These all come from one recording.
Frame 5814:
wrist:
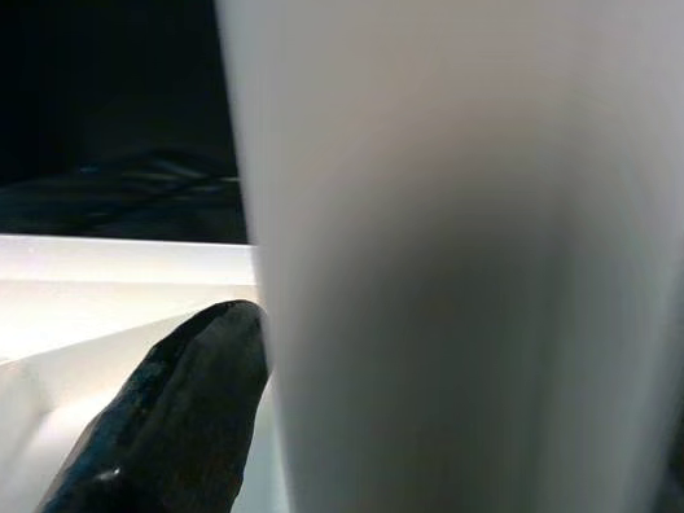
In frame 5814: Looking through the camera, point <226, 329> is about 7.6cm away.
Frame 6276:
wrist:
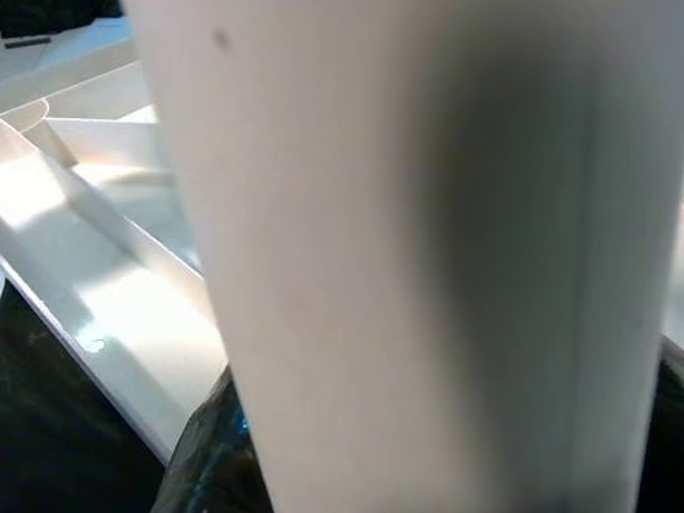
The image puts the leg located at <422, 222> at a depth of 4.6cm.
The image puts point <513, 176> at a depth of 4.5cm.
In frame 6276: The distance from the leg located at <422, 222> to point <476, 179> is 0.6cm.
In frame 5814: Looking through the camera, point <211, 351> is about 7.3cm away.
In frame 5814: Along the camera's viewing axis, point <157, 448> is 6.6cm out.
